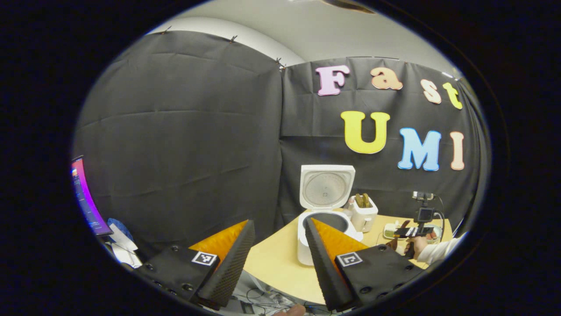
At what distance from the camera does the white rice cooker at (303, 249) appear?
Depth: 430mm.
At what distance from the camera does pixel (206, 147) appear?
Depth: 710mm.
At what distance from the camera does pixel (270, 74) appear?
Depth: 1096mm.
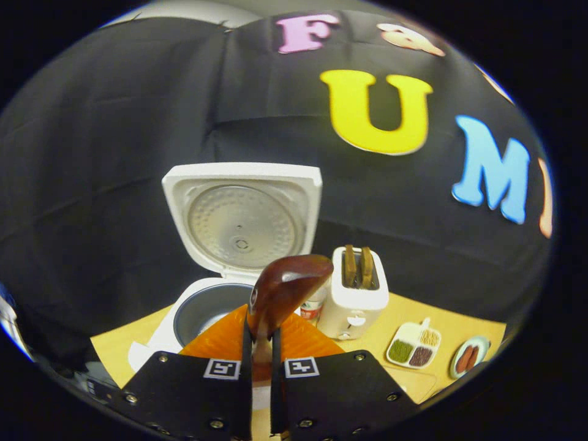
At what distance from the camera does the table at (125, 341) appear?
Depth: 290mm.
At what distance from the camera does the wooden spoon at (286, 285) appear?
Depth: 75mm.
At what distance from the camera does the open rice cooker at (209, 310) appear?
Depth: 340mm.
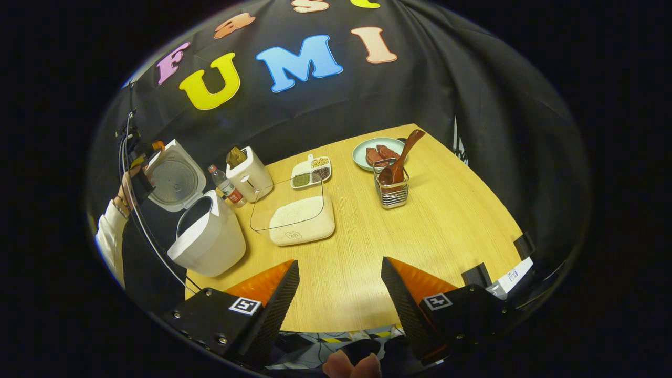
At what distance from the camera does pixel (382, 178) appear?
Depth: 407mm.
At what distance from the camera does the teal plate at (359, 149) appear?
Depth: 629mm.
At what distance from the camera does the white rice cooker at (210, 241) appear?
Depth: 306mm.
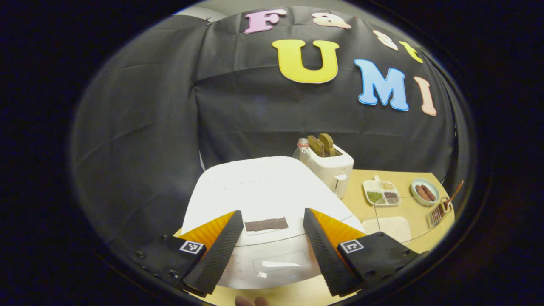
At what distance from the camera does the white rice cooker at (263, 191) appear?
Depth: 215mm.
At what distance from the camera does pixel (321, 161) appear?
Depth: 391mm.
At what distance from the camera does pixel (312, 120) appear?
Depth: 636mm.
